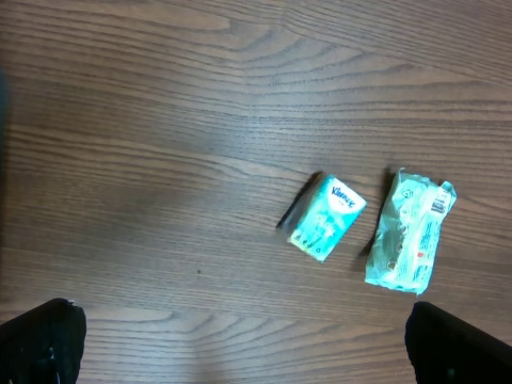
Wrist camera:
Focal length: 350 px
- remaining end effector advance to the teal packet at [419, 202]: 233 millimetres
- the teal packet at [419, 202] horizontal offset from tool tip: 176 millimetres right
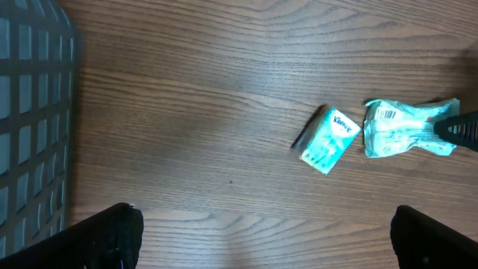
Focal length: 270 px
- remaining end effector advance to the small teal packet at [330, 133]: 214 millimetres
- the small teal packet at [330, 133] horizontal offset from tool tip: 80 millimetres right
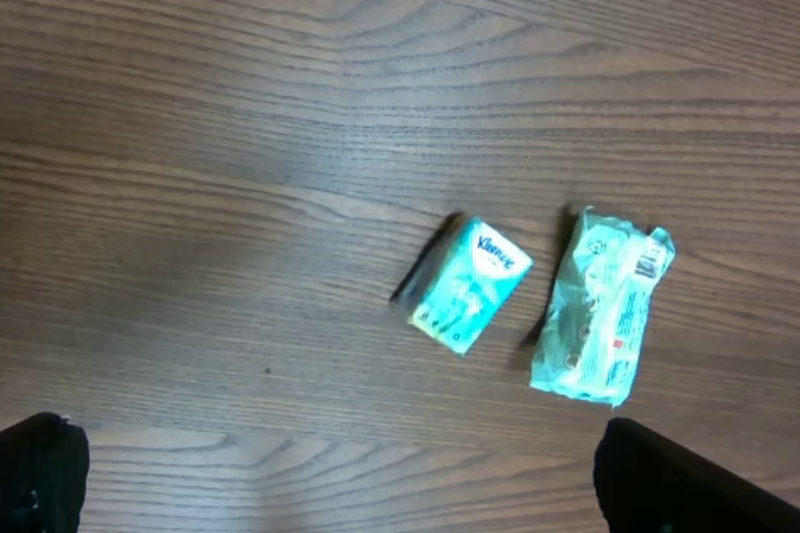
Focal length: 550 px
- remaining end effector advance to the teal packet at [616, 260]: 233 millimetres
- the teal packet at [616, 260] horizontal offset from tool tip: 176 millimetres right
